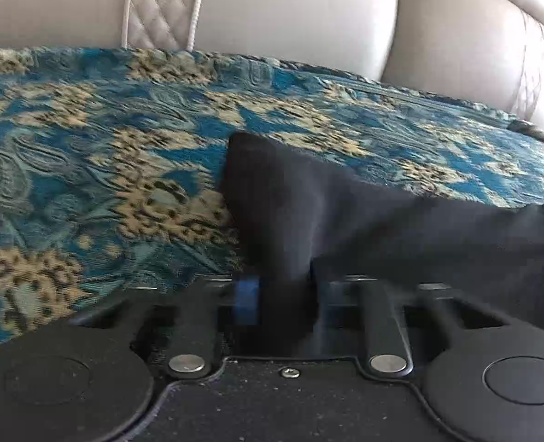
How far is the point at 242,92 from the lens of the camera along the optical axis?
13.10 inches

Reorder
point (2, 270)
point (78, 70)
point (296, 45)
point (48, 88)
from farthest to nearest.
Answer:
point (296, 45)
point (78, 70)
point (48, 88)
point (2, 270)

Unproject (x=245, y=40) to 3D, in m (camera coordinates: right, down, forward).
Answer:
(-0.035, -0.219, 0.380)

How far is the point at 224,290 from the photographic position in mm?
100

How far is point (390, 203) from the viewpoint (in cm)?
18.0

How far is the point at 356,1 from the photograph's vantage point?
39.1cm

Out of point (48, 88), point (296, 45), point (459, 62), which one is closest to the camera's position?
point (48, 88)

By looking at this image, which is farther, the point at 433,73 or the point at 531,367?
the point at 433,73

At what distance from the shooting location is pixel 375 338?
0.071m

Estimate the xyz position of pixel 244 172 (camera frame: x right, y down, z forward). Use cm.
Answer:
(-1.5, -2.6, 18.7)

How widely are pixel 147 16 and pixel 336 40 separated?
0.250 meters

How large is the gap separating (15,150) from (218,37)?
27.0 centimetres

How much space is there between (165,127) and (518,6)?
2.301 ft

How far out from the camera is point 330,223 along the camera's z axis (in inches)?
6.76

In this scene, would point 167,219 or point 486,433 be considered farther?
point 167,219

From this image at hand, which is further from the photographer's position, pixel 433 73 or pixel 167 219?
pixel 433 73

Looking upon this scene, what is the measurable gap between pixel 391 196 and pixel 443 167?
155 mm

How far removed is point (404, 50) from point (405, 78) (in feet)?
0.153

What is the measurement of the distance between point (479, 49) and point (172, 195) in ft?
1.830

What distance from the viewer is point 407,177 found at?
269 millimetres

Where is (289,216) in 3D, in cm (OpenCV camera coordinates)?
(0.8, -0.2, 16.6)

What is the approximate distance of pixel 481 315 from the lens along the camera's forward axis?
3.03 inches

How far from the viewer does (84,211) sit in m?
0.184
